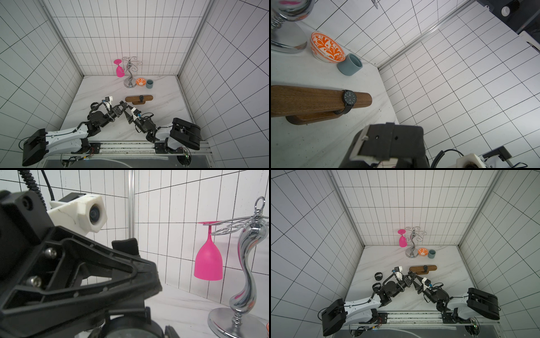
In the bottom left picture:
Along the camera's viewing axis, the point at <24, 277> is 7.6 cm out.
The point at <120, 235> and the point at <34, 262> differ in depth, and the closer of them is the point at <34, 262>.
Along the camera's viewing axis, the point at <160, 215> is 75.0 cm out.
The distance from the camera to the point at <125, 236> comes out to 88.5 cm.
Measured from the camera, the point at <225, 286> is 56.6 cm away.
